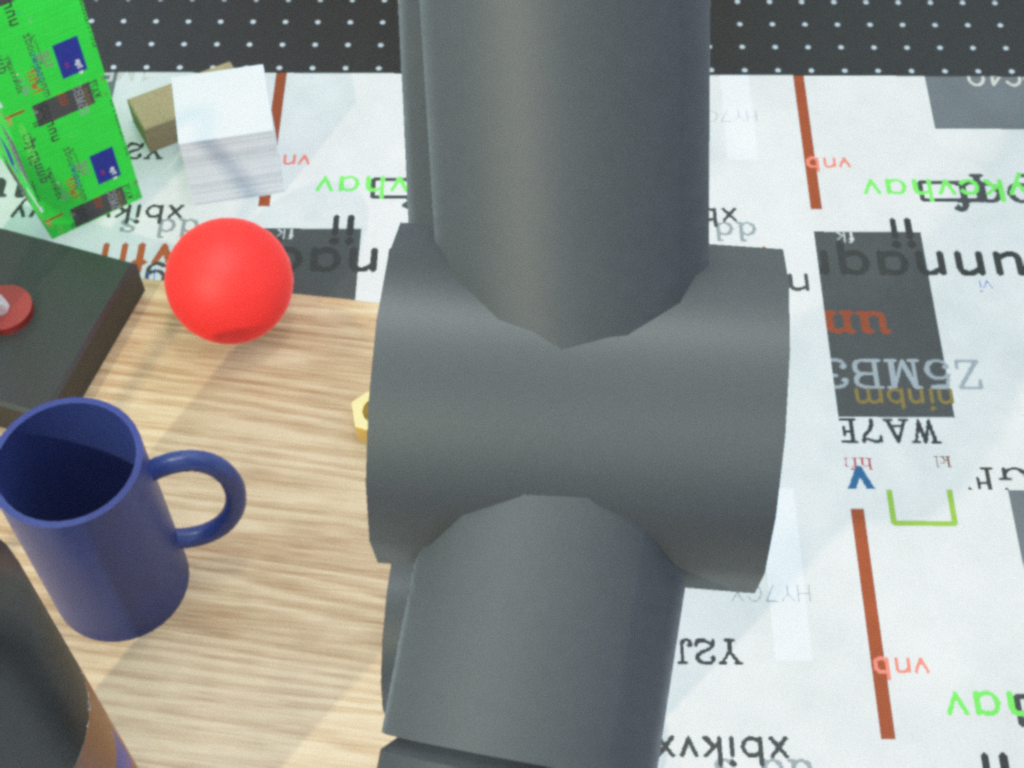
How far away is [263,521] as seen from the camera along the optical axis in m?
0.76

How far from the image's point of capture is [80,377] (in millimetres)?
788

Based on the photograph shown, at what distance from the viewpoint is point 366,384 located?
80.3 centimetres

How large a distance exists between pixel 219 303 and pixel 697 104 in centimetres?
53.0

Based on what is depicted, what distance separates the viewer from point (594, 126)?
260 mm

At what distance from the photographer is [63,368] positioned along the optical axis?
777 millimetres

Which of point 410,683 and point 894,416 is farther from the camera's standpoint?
point 894,416

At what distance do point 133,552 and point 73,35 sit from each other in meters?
0.27

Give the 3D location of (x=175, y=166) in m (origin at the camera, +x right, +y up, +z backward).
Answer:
(-0.197, 0.127, -0.891)

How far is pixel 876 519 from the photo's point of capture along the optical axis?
757mm

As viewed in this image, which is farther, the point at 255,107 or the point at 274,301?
the point at 255,107

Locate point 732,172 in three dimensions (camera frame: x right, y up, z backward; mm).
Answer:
(129, 123, -888)

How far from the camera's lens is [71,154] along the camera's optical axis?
82.2cm

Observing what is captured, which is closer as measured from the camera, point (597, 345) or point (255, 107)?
point (597, 345)

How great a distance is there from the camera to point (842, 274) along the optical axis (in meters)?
0.84

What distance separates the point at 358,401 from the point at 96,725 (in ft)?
0.89

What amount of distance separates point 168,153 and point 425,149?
1.868ft
